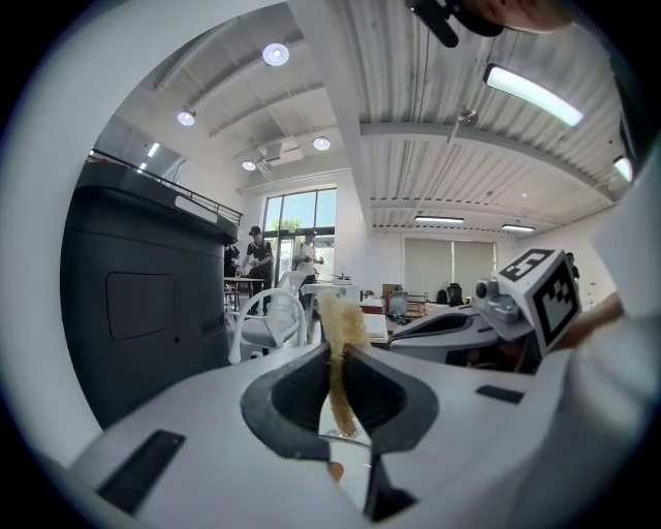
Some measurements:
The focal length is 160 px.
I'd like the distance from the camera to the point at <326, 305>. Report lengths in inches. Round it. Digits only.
4
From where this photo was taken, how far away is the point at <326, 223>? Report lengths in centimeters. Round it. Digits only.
565
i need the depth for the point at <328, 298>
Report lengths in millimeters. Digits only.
99
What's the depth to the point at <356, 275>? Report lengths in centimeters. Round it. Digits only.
516
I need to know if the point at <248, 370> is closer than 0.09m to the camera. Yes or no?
yes
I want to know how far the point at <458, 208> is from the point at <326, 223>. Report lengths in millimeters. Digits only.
4164
